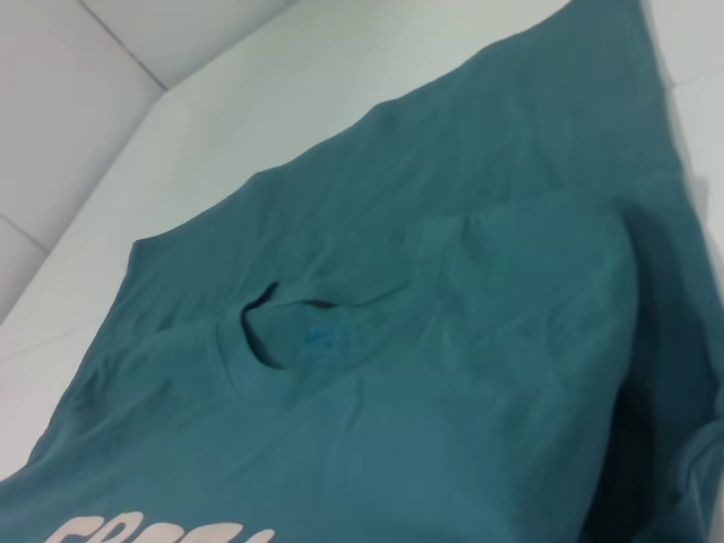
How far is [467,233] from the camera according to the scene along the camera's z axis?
37.1 centimetres

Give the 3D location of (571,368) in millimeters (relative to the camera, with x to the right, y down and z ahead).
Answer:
(79, 37, 267)

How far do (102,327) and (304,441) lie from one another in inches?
14.85

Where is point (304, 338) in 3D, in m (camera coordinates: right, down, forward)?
(-0.038, 0.039, 0.408)

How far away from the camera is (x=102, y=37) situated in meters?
1.153

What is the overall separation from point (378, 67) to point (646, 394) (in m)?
0.478

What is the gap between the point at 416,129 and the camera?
1.692ft

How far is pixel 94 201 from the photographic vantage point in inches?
40.51

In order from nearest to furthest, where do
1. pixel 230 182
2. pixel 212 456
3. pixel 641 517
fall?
1. pixel 641 517
2. pixel 212 456
3. pixel 230 182

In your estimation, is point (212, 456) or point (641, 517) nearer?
point (641, 517)

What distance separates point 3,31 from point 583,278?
1.031 metres

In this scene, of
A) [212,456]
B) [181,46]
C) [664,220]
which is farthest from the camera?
[181,46]

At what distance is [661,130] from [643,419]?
16.4 centimetres

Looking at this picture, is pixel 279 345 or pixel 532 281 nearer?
pixel 532 281

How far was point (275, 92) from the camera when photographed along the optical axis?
815 millimetres

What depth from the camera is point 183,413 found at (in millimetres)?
449

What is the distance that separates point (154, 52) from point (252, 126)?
487 mm

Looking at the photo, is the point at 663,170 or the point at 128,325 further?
the point at 128,325

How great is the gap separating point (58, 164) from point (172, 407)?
0.735 meters

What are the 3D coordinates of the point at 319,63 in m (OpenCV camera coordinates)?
(-0.055, -0.239, 0.783)

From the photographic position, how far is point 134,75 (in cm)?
119.0

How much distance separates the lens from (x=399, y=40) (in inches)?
26.37

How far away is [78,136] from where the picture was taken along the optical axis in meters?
1.094
